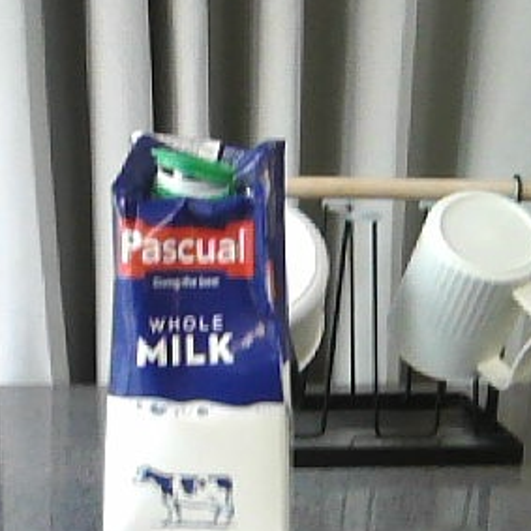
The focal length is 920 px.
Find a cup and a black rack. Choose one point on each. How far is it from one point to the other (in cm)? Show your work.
Cup: pixel (466, 289), depth: about 53.9 cm
Black rack: pixel (417, 424), depth: about 66.8 cm
Difference in the image plane: about 8.3 cm
Depth difference = 66.8 - 53.9 = 12.9 cm
Total distance = sqrt(difference in the image plane^2 + depth difference^2) = sqrt(8.3^2 + 12.9^2) = 15.3 cm
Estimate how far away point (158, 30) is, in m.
0.699
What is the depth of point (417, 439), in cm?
63.5
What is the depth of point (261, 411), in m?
0.340
